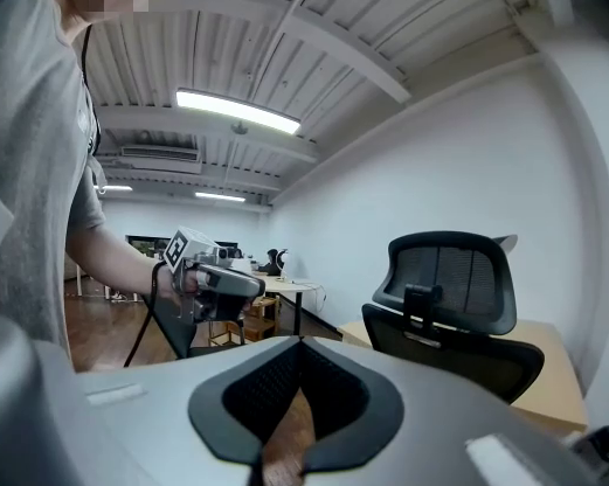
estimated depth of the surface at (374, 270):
1.79 metres
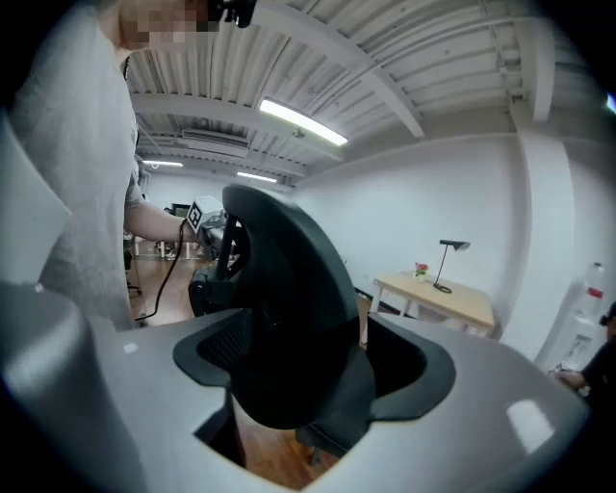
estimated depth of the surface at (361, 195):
2.52 metres
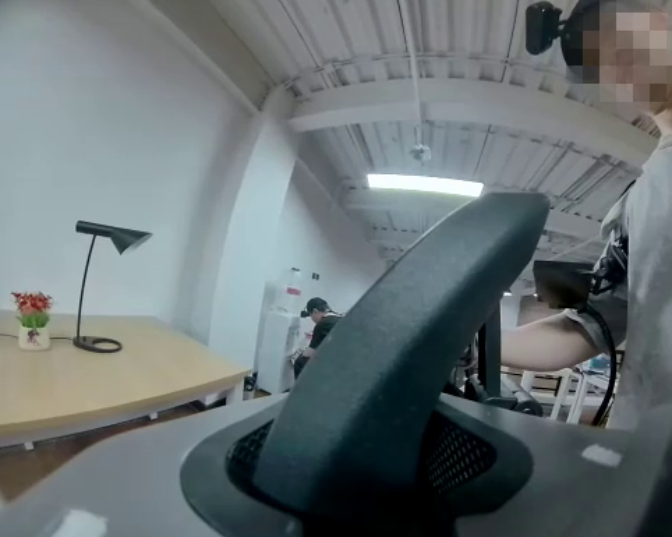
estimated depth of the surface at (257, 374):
1.90 metres
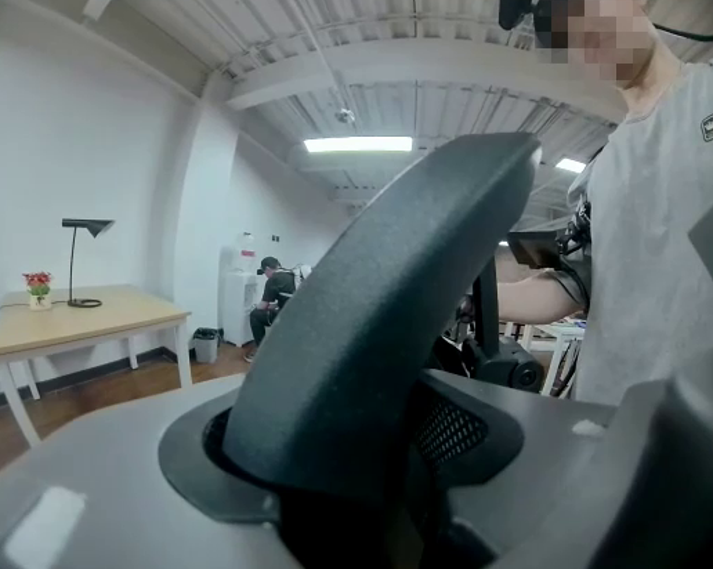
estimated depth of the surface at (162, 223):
1.35 metres
